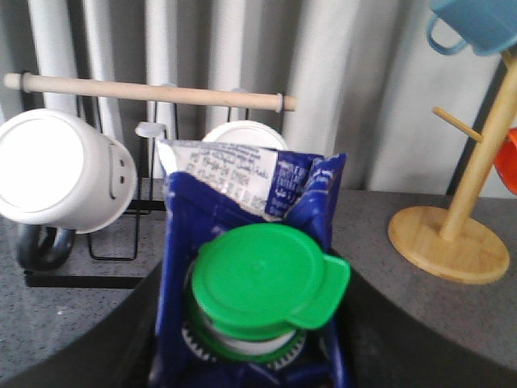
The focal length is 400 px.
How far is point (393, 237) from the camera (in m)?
0.46
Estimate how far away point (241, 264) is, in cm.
8.4
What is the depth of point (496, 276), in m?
0.41
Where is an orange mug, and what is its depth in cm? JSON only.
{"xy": [505, 162], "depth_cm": 43.9}
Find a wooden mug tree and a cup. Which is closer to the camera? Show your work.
Wooden mug tree: at (440, 240), depth ≈ 45.6 cm
Cup: at (69, 177), depth ≈ 29.1 cm
Comparison: 29.1 < 45.6
Closer to the camera: cup
